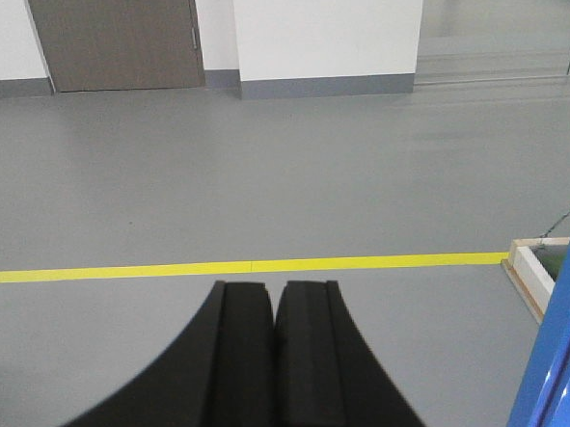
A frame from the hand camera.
In this picture, how far from the camera is the spot at pixel (25, 89) in meters? Roughly is fine. Leave out the unit.
2.8
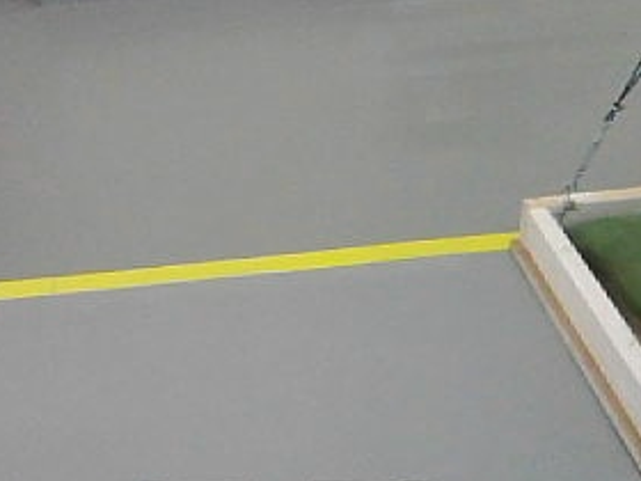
In this picture, how far from the camera is the spot at pixel (527, 305) in meters? Roughly is fine. Leave out the unit.
1.7
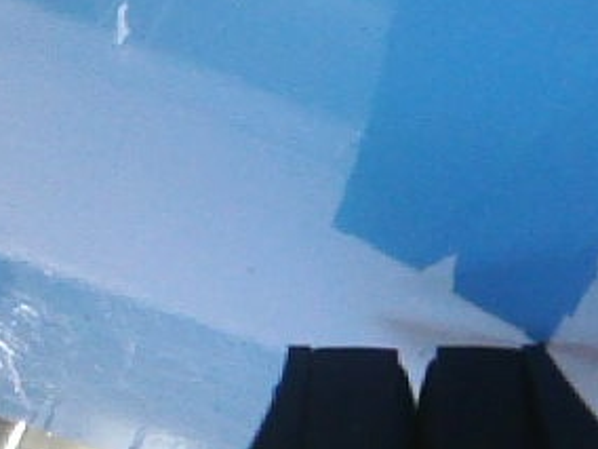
In this picture, how far from the camera is the spot at pixel (156, 317) in meters? Roughly is fine. Leave out the unit.
0.2
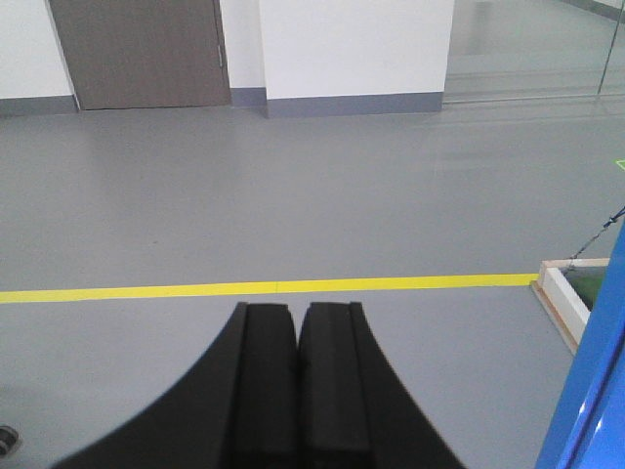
In this picture, how far from the camera is the spot at pixel (188, 72) in meters? Roughly is fine. Leave out the unit.
2.8
